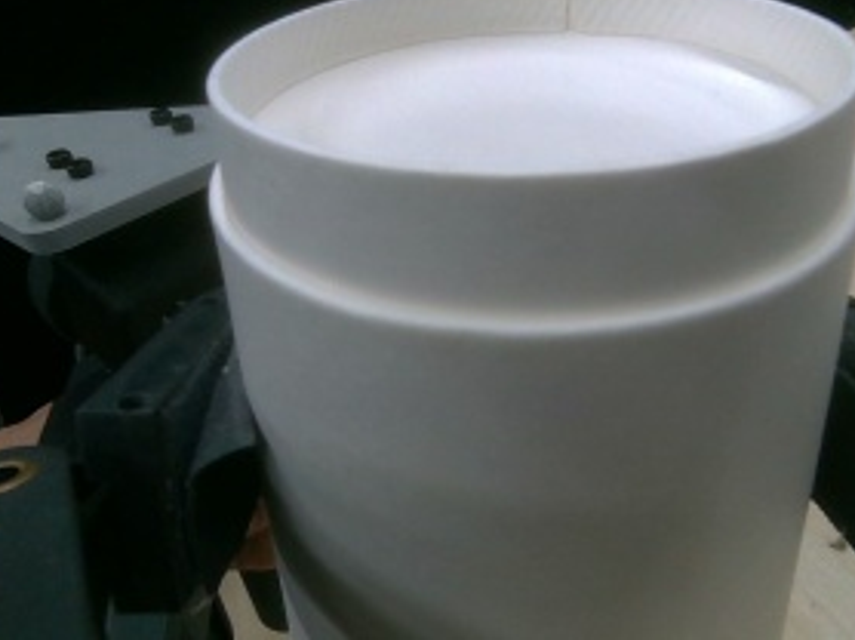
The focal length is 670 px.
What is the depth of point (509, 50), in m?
0.086
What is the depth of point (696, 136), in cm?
6.6
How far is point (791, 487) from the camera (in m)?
0.067
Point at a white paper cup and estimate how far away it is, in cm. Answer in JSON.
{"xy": [536, 189], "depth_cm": 4.4}
